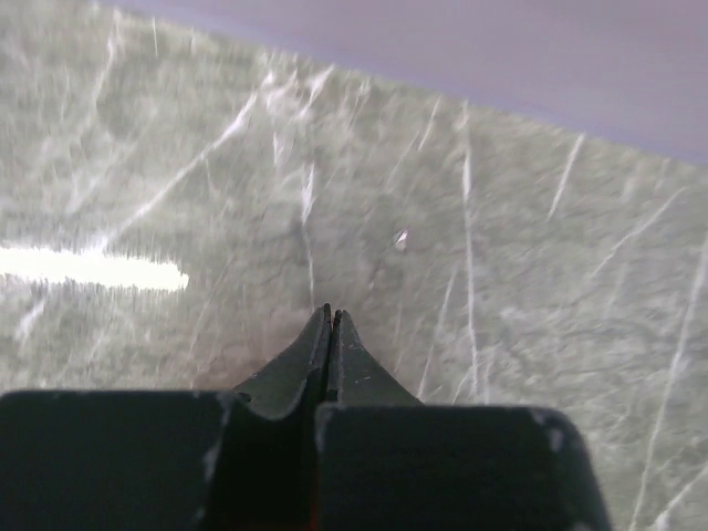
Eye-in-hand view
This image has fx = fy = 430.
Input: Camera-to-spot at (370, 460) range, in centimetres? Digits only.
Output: 3.1
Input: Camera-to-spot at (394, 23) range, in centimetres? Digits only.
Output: 25.0
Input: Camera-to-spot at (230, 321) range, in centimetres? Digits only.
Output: 22.3
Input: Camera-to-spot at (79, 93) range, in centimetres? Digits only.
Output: 20.1
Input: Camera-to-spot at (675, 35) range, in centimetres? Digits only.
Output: 31.8
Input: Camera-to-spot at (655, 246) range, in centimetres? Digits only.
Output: 31.3
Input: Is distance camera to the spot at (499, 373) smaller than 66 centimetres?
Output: Yes
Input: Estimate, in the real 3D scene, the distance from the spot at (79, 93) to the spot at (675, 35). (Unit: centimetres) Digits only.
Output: 39.6
